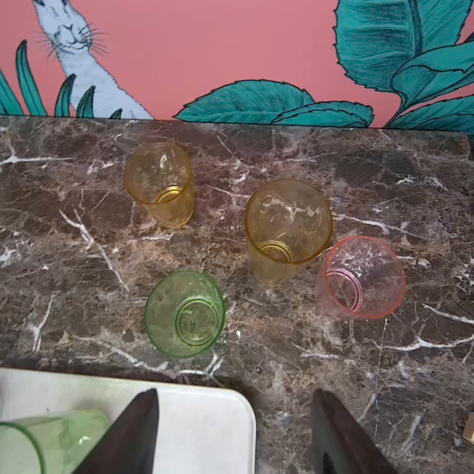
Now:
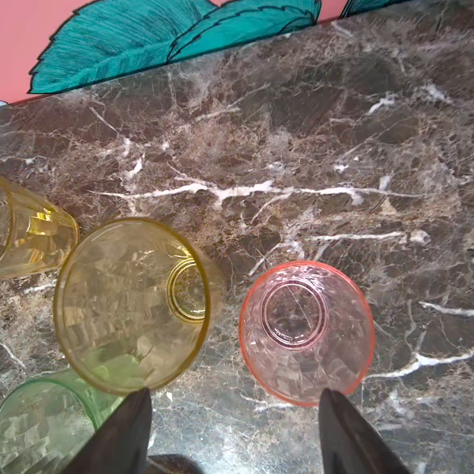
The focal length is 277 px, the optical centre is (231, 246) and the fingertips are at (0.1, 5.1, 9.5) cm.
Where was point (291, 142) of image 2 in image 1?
[347, 188]
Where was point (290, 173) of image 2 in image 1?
[344, 206]
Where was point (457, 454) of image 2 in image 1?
[443, 413]
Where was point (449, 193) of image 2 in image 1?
[444, 241]
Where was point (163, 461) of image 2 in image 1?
[225, 381]
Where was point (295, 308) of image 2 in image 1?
[339, 290]
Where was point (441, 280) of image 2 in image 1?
[436, 293]
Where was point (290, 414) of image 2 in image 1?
[326, 363]
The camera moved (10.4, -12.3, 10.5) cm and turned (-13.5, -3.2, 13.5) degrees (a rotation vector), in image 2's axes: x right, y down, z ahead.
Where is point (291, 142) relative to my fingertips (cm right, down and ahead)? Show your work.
Same point in image 1: (347, 188)
Lens distortion: small
Without the rotation = (347, 188) rotated by (13.5, 3.2, -13.5) degrees = (351, 81)
Parallax in y = 81 - 142 = -61 px
Pixels from centre = 81 - 246 = -165 px
Depth = (focal length * move down - pixels from centre * move ahead) / parallax = (277 * (-12.3) - (-165) * 10.5) / (-61) = (-3407.1 - (-1732.5)) / (-61) = -1674.6 / (-61) = 27.5 cm
Right of the camera ≈ 5.9 cm
Down from the camera ≈ -9.7 cm
Offset = (right, down, depth) - fingertips = (5.9, -9.7, 27.5) - (0.1, 5.1, 9.5) = (5.8, -14.8, 18.0) cm
Between the fingers? no
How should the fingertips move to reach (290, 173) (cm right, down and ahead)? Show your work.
Same point in image 1: (344, 206)
Lens distortion: small
Without the rotation = (344, 206) rotated by (13.5, 3.2, -13.5) degrees = (350, 103)
Parallax in y = 103 - 173 = -70 px
Pixels from centre = 103 - 246 = -143 px
Depth = (focal length * move down - pixels from centre * move ahead) / parallax = (277 * (-12.3) - (-143) * 10.5) / (-70) = (-3407.1 - (-1501.5)) / (-70) = -1905.6 / (-70) = 27.2 cm
Right of the camera ≈ 5.8 cm
Down from the camera ≈ -6.7 cm
Offset = (right, down, depth) - fingertips = (5.8, -6.7, 27.2) - (0.1, 5.1, 9.5) = (5.7, -11.8, 17.7) cm
Between the fingers? no
